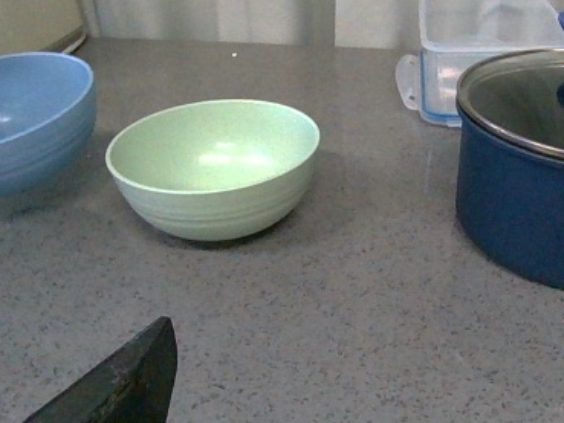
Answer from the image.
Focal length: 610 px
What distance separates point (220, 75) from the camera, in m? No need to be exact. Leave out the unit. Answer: 0.67
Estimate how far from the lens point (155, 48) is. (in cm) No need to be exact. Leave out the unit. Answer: 77
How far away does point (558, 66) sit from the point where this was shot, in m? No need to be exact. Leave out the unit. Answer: 0.38
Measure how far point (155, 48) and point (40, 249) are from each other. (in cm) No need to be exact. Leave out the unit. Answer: 42
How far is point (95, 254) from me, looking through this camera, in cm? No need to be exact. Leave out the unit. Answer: 40
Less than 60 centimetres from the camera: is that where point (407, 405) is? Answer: Yes
